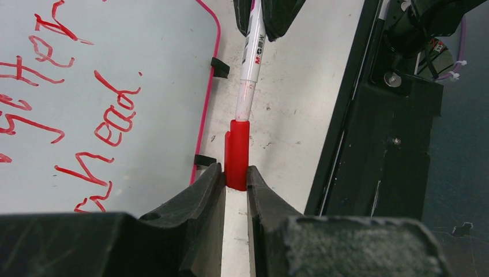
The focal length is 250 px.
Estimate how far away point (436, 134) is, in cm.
39.0
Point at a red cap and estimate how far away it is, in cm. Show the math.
Location: (236, 142)
Endpoints: (235, 188), (237, 121)
Span in pixels = sqrt((237 - 235)**2 + (188 - 121)**2) = 67 px
Physical span ~ 3.7 cm
Depth = focal length * physical span / span in pixels = 250 * 3.7 / 67 = 13.8 cm
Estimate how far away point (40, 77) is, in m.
0.197
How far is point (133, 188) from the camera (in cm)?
25.3
